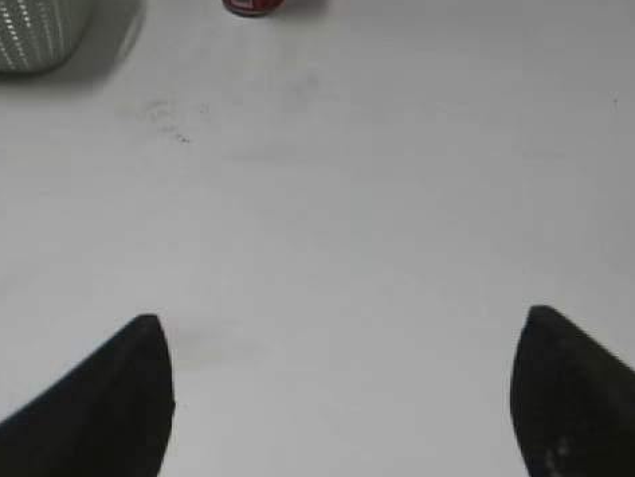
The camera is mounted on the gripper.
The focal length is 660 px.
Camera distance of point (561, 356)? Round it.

10 cm

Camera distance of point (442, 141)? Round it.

45 cm

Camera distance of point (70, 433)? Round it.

8 cm

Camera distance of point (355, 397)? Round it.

34 cm

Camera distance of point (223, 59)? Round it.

50 cm

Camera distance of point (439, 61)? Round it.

51 cm

